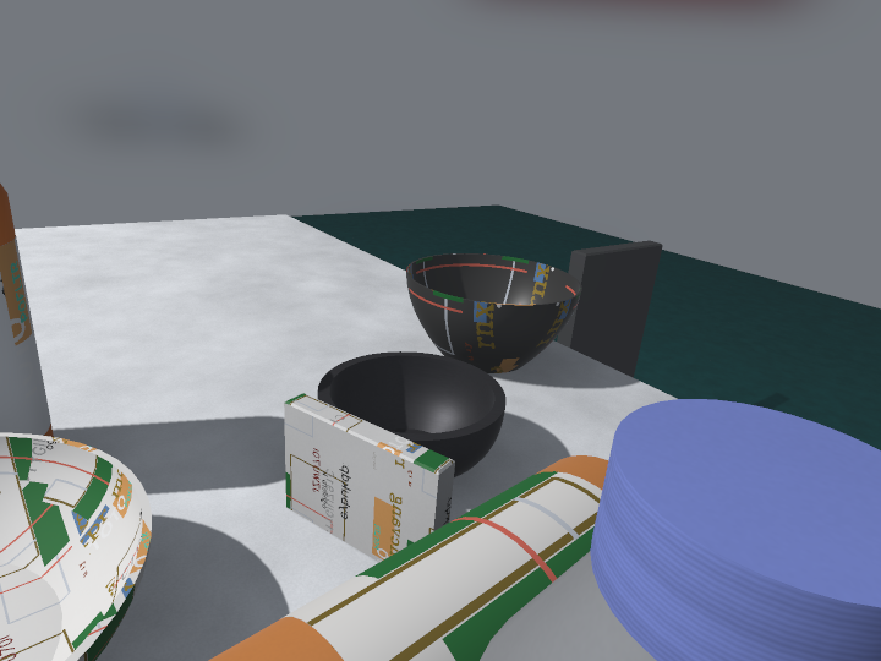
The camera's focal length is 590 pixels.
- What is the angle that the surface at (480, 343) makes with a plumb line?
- 28°
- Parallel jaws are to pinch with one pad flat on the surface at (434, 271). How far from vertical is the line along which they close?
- 77°
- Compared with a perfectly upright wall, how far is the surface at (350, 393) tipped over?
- 15°
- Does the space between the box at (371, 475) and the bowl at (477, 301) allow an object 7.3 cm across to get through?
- yes
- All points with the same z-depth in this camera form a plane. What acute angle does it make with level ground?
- 68°
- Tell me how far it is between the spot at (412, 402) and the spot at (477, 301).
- 6.5 cm
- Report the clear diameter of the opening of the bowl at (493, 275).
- 10.7 cm
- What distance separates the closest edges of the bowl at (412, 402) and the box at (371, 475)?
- 1.0 cm
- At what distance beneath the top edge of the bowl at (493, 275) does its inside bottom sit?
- 4.9 cm
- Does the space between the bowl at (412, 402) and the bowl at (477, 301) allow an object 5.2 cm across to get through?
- no
